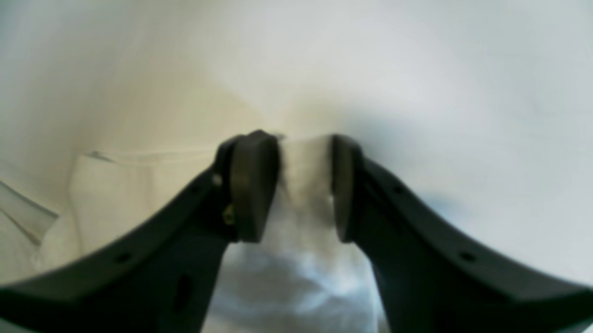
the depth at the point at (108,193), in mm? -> About 147 millimetres
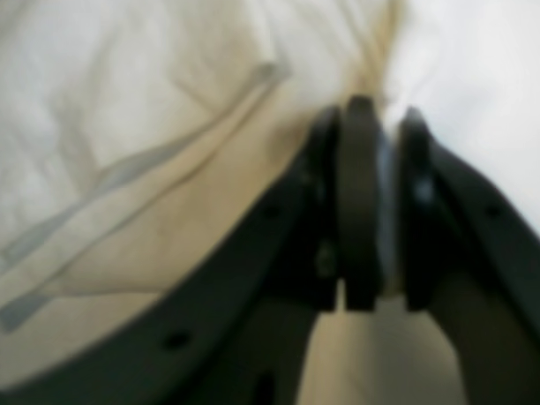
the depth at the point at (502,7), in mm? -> About 96 millimetres
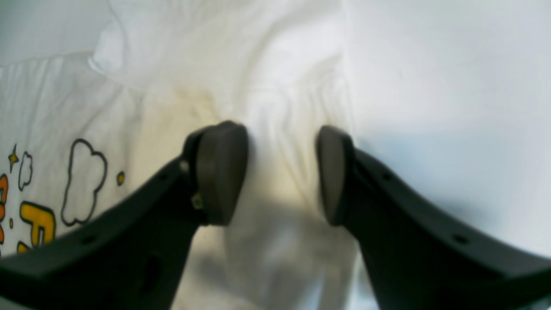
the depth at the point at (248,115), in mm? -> About 127 millimetres
